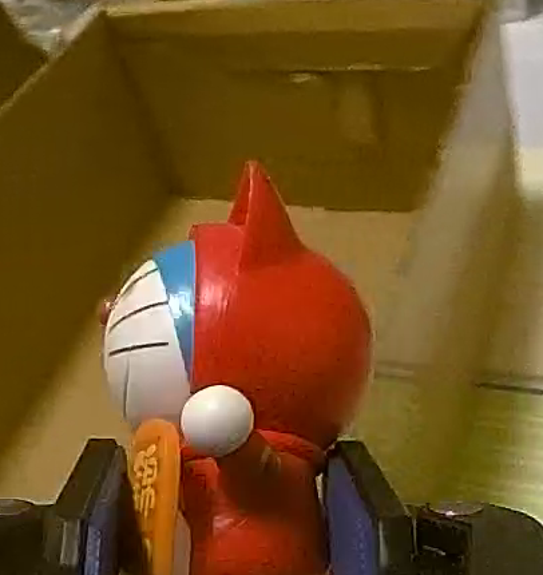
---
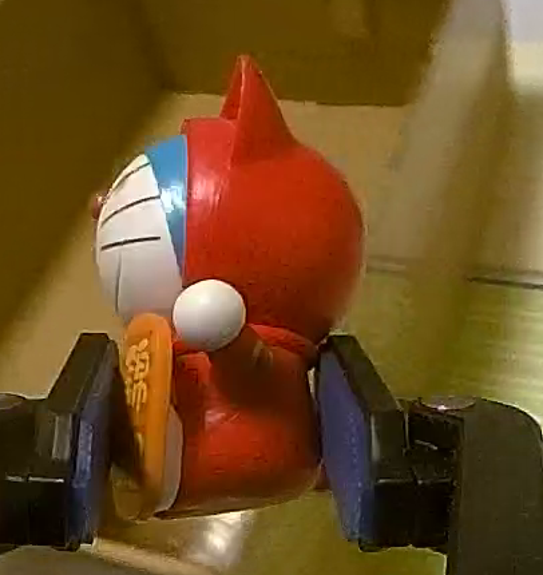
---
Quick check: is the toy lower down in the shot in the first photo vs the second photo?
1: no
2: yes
2
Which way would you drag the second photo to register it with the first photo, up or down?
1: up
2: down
2
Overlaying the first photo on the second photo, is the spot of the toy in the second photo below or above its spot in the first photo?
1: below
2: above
2
